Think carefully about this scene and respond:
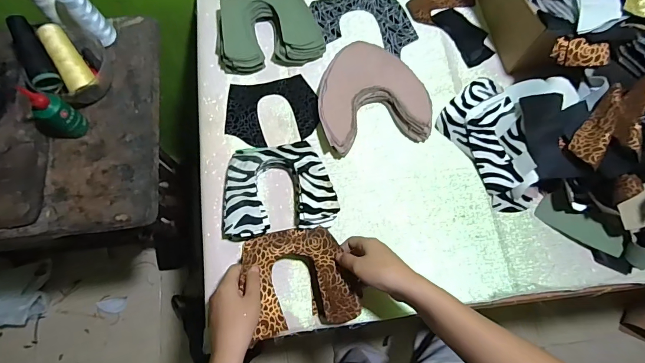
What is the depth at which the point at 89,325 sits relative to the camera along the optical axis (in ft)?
3.911

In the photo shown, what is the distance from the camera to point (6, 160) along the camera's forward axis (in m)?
0.564

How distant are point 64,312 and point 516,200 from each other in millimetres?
1352

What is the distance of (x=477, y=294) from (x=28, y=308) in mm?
1291

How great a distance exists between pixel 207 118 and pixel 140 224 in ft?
0.639

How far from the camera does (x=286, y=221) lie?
561 millimetres

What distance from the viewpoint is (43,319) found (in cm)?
118.2

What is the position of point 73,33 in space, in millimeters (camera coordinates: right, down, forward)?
(-410, -244, 611)

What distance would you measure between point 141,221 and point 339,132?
335 mm

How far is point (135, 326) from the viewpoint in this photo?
119.2cm

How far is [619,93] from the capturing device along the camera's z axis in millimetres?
496

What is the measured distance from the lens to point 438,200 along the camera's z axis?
0.564 meters

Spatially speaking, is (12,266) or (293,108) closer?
(293,108)

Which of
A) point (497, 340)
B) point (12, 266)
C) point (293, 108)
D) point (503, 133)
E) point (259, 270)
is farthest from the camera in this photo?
point (12, 266)

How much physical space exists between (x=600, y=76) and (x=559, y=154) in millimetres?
125

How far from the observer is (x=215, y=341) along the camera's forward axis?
1.353 feet

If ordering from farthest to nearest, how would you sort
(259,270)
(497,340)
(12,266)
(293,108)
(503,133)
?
(12,266)
(293,108)
(503,133)
(259,270)
(497,340)

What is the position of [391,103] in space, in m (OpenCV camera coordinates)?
(0.111, -0.125, 0.590)

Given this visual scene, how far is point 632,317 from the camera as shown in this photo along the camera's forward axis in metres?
1.132

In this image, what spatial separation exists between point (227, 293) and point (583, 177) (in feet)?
1.636

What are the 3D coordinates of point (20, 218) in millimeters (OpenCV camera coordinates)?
(-443, 55, 543)

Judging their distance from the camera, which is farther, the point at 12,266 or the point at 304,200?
the point at 12,266

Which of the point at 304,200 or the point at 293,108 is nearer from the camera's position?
the point at 304,200
